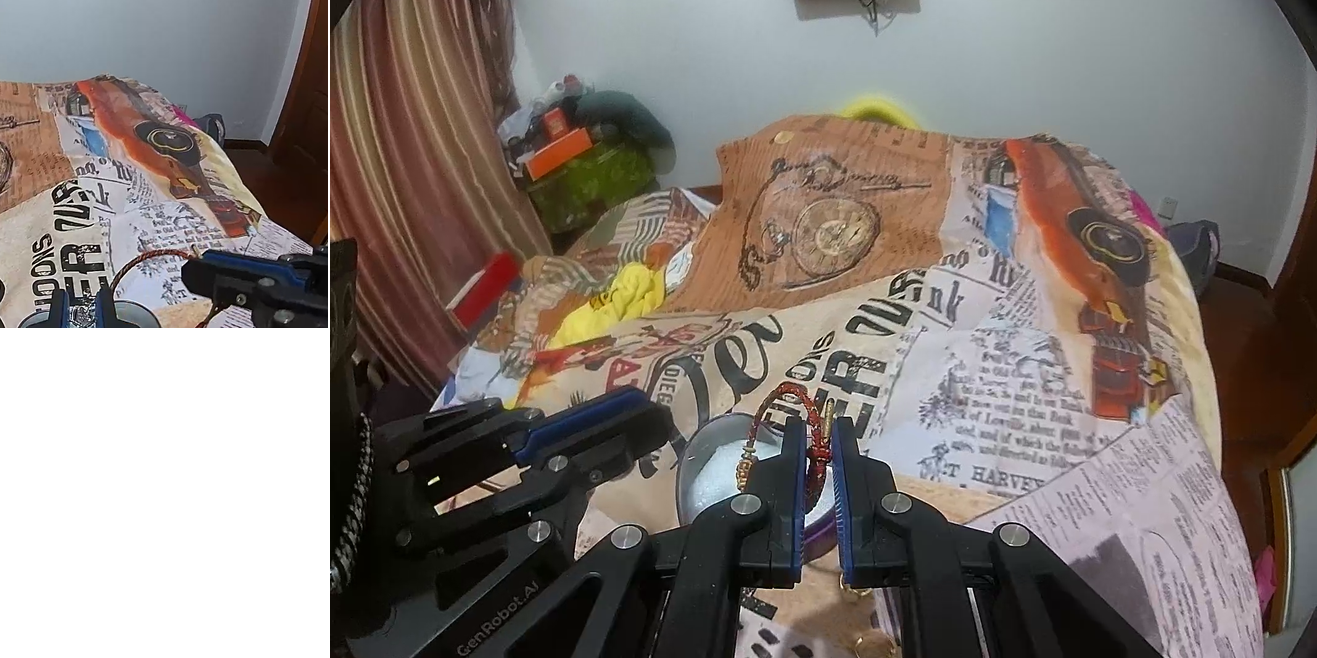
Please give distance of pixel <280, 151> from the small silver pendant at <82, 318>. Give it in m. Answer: 2.17 m
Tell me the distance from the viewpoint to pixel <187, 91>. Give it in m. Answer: 1.77 m
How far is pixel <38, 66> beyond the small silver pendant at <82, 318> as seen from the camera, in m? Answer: 1.07 m
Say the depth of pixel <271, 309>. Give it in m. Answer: 0.10 m
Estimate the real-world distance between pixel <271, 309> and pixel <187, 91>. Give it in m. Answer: 1.74 m
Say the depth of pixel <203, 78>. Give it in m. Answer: 1.78 m
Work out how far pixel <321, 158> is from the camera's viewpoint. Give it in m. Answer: 1.82 m
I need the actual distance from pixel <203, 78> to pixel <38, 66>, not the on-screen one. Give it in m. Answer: 0.95 m
